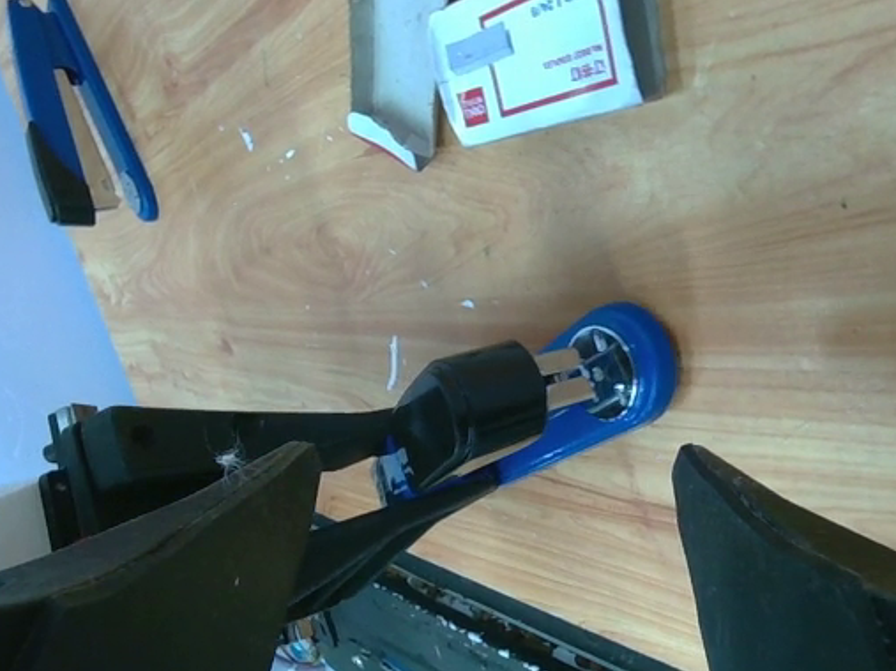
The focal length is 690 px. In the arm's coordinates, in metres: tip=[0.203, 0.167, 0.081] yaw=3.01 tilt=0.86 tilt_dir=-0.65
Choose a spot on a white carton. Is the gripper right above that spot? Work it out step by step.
White carton: pixel (550, 46)
Where the gripper would land: (663, 369)
Offset right in the image ≈ -0.039 m
Offset up in the image ≈ 0.079 m
Image right, in the arm's axes = (cos(yaw), sin(yaw)) = (cos(3.01), sin(3.01)) = (-0.991, 0.131)
Image up, in the arm's axes = (-sin(yaw), cos(yaw)) = (-0.131, -0.991)
Move = offset right * image right + offset up * image up = -0.039 * (-0.991, 0.131) + 0.079 * (-0.131, -0.991) = (0.028, -0.083) m
Goal = tip + move = (0.203, 0.167) + (0.028, -0.083) = (0.231, 0.084) m
Length of the move = sqrt(0.028^2 + (-0.083)^2) = 0.088 m
Lined up (within 0.02 m)? 0.088 >= 0.02, so no
